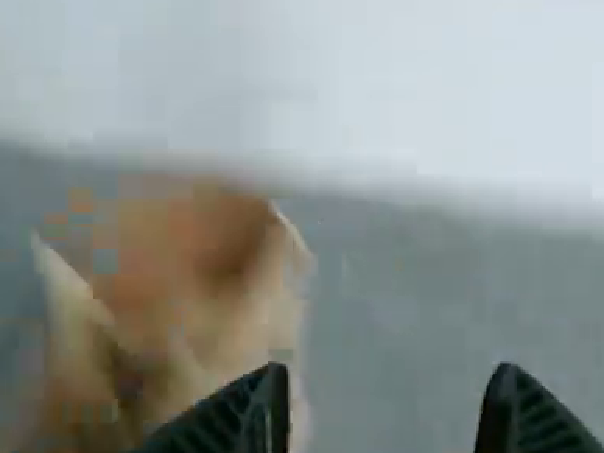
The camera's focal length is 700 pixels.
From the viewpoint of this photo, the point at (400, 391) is 388 mm away.
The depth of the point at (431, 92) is 458 mm.
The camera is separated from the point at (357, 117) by 487 mm.
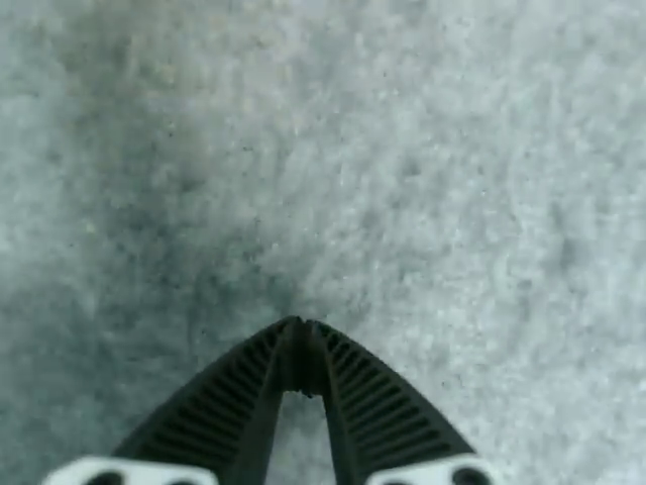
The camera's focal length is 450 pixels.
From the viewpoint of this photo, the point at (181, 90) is 146 mm away.
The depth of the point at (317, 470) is 128 mm.
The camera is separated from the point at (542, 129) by 145 mm.
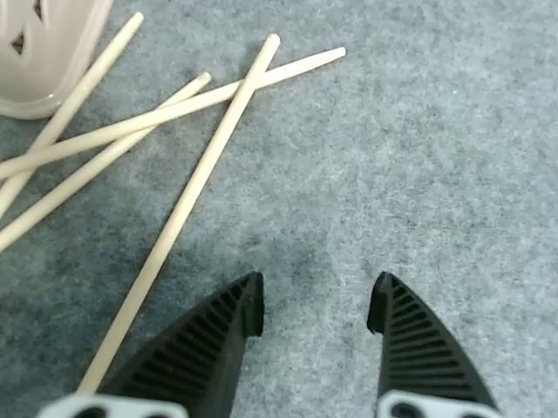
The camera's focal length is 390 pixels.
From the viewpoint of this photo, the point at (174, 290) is 146 mm away.
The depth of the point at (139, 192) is 156 mm.
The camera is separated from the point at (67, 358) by 137 mm.
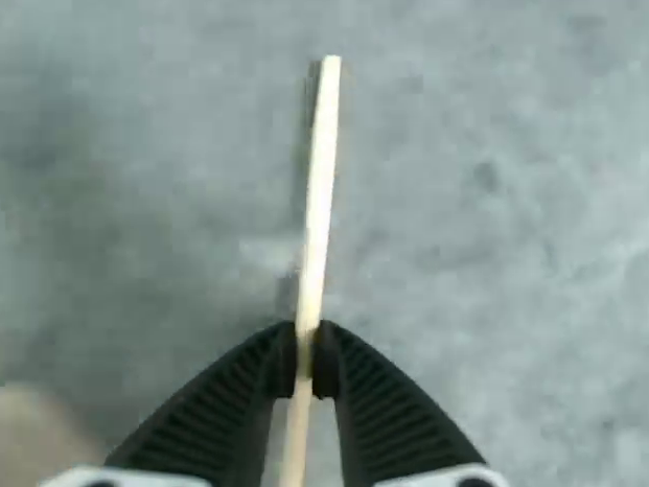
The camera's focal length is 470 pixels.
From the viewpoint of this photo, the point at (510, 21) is 112 mm away.
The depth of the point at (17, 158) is 150 mm.
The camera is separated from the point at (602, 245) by 121 mm.
